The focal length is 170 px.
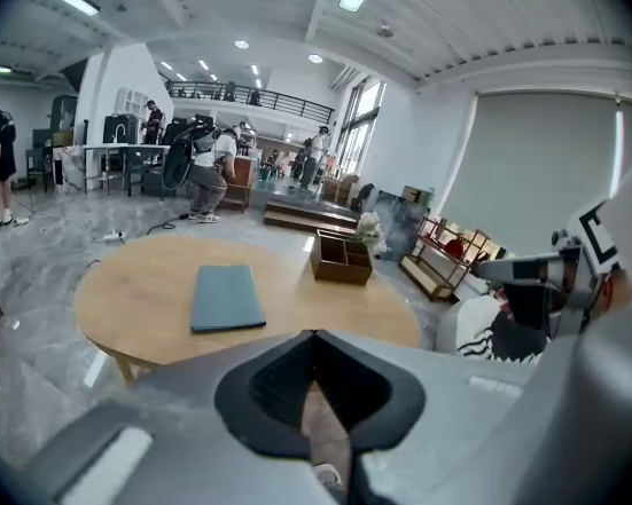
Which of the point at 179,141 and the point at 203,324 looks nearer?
the point at 203,324

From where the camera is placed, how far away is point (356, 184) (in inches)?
138.73

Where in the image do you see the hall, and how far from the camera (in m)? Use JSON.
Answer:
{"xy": [207, 168], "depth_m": 1.339}

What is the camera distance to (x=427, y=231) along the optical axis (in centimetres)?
196.9

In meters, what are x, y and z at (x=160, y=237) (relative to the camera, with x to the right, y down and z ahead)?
(-0.565, -0.049, 0.498)

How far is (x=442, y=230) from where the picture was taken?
197.2 centimetres

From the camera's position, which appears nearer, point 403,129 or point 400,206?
point 400,206

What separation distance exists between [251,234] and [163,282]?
57.35 inches

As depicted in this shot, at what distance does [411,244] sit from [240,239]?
77.47 inches

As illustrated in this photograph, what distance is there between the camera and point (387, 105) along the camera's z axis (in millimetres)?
2718

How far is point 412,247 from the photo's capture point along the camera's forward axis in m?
2.05

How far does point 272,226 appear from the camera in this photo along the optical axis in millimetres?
2089

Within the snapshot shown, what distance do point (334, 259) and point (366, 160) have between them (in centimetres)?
361.8

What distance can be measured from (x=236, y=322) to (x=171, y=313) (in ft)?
0.48

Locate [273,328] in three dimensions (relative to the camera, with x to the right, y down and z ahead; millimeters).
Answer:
(-90, 164, 353)

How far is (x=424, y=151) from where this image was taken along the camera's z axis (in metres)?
1.97

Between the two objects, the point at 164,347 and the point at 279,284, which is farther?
the point at 279,284

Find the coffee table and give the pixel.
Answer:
(143, 287)

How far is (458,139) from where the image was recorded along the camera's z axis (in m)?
1.47
